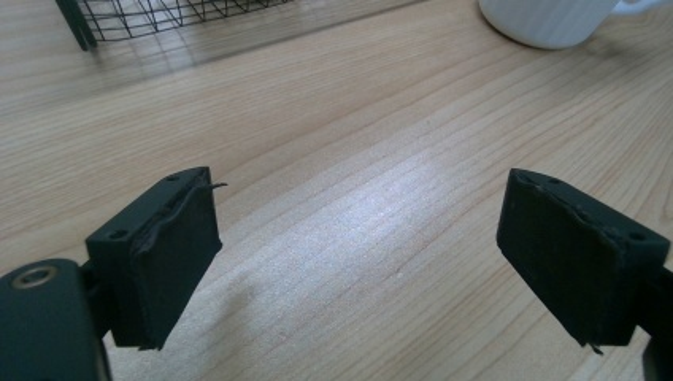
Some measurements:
Input: what depth is point 229,121 at
I need it in centimeters.
Output: ~16.6 cm.
Input: Give me the direct distance from point 229,121 to point 173,292. I need it in centimeters.
Output: ~10.8 cm.
Input: Give the 3D distance separating point 313,157 and point 545,207. I need it in centimeters.
Output: ~10.2 cm.
Input: Nearer to camera: point 545,207, or point 313,157?
Output: Point 545,207.
Input: Can you measure point 38,283 to point 211,356 in centimeters?
Output: ~6.7 cm.
Input: What's the depth of point 211,356 in this frame in centimeters?
Output: ~11.4 cm.
Input: Could you estimate how far point 542,254 is from the camera in centimeters?
Output: ~8.3 cm.
Input: Depth to point 38,283, please. I need it in centimeters.
Output: ~6.0 cm.
